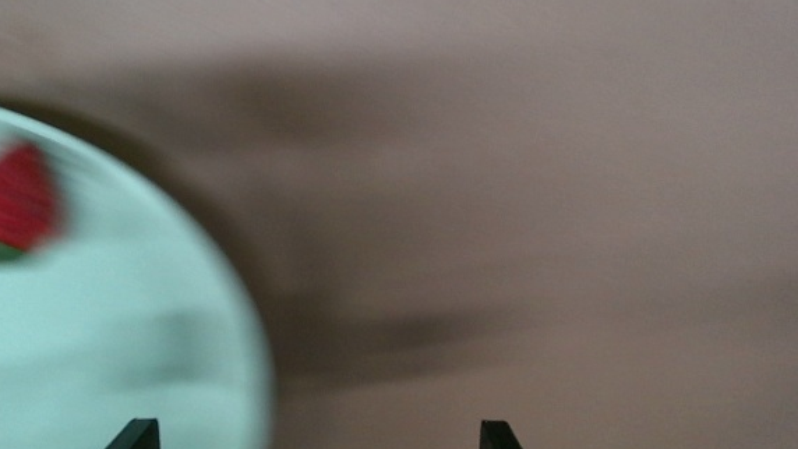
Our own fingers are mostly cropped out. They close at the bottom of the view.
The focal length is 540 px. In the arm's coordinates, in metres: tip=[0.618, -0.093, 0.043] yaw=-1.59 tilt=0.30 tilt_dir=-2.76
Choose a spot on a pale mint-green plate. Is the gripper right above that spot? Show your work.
Pale mint-green plate: pixel (115, 321)
Spot straight below the gripper: (314, 346)
Gap right in the picture ~ -0.069 m
Gap up in the picture ~ 0.019 m
Picture right, in the arm's axes = (cos(yaw), sin(yaw)) = (cos(-1.59), sin(-1.59)) = (-0.019, -1.000)
Picture up, in the arm's axes = (-sin(yaw), cos(yaw)) = (1.000, -0.019)
Move = gap right * picture right + gap up * picture up = -0.069 * (-0.019, -1.000) + 0.019 * (1.000, -0.019) = (0.020, 0.069) m
Goal = tip + move = (0.618, -0.093) + (0.020, 0.069) = (0.638, -0.024) m
Distance to move = sqrt(0.020**2 + 0.069**2) = 0.072 m
Lined up (within 0.02 m)? 0.072 >= 0.02, so no
